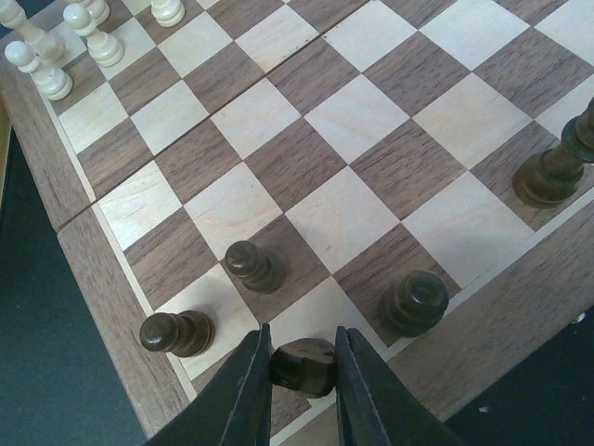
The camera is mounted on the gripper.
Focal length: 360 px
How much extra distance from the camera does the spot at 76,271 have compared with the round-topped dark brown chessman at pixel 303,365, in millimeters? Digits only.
63

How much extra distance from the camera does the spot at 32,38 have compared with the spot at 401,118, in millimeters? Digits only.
43

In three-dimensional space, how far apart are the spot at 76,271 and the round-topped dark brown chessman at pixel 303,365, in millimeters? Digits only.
112

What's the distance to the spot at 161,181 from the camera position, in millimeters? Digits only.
154

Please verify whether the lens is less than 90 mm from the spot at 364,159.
no

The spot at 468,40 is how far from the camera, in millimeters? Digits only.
145

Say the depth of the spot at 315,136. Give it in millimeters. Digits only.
146

